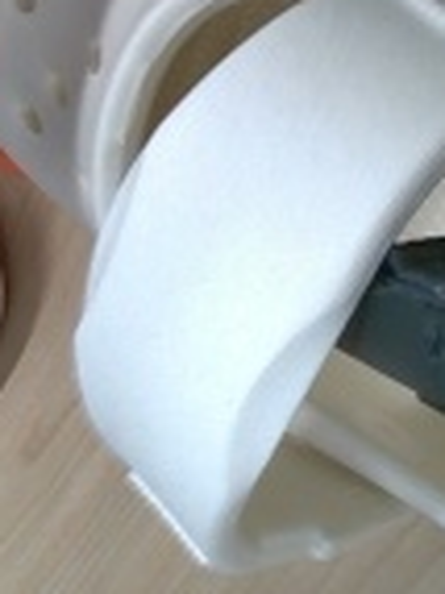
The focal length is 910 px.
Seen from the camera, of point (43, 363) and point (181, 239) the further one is point (43, 363).
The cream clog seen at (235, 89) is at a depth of 94 mm.
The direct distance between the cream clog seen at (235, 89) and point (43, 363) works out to 227 mm.
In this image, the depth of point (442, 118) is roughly 85 mm.
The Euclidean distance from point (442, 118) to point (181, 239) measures 31 mm.
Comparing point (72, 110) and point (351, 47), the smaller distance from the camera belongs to point (351, 47).
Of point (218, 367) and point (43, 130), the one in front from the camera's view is point (218, 367).
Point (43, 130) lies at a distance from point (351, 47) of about 102 mm.
